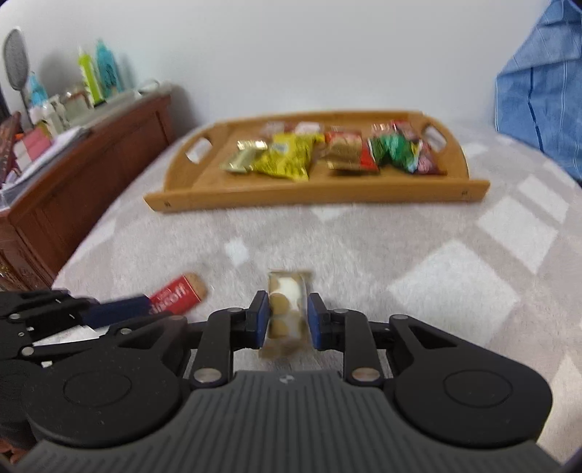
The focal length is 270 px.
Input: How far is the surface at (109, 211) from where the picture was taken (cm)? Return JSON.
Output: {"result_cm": 37}
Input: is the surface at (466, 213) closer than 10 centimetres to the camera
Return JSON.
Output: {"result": false}
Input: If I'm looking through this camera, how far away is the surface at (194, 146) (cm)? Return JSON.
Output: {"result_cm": 40}
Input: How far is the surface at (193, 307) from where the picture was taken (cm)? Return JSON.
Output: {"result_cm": 20}
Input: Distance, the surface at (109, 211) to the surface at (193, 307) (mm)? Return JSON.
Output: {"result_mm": 291}
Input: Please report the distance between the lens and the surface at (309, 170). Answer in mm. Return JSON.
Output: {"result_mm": 304}
